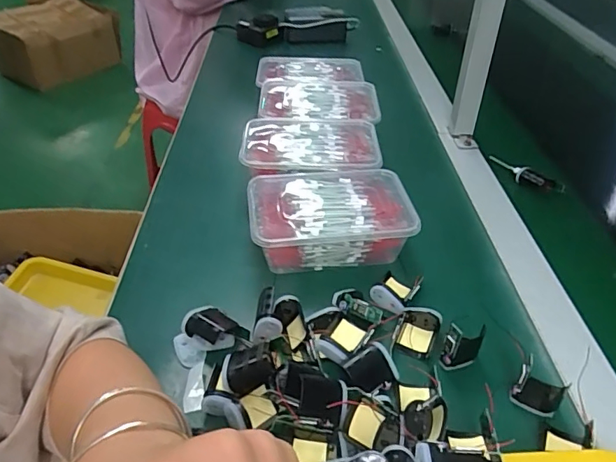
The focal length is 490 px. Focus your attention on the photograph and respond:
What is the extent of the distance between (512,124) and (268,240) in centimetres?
121.7

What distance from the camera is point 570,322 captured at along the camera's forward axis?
1.512ft

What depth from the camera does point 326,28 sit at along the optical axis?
39.96 inches

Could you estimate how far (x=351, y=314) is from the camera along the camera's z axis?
1.403ft

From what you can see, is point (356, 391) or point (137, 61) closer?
point (356, 391)

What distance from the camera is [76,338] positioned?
31.1 cm

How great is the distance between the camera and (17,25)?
231.1 centimetres

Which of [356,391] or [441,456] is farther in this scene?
[356,391]

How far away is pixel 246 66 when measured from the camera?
3.200 feet

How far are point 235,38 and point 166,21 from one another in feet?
0.980

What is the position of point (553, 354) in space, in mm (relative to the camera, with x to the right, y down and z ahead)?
(222, 111, 433)

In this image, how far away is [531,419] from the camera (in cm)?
38.3

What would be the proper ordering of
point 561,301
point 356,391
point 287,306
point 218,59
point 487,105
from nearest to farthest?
point 356,391, point 287,306, point 561,301, point 218,59, point 487,105

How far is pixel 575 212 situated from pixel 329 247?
334 millimetres

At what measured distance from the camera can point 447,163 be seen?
689mm

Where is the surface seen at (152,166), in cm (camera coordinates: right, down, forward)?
(-48.4, -20.1, 153.5)

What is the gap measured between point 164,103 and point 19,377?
1153mm

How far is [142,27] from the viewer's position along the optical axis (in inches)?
49.62

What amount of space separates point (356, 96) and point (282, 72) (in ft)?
0.467

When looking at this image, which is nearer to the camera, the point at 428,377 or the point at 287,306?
the point at 428,377

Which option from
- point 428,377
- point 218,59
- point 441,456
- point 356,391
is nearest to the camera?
point 441,456

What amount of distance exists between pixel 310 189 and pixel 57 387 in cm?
30.9

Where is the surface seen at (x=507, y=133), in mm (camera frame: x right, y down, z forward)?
(607, -298, 1449)
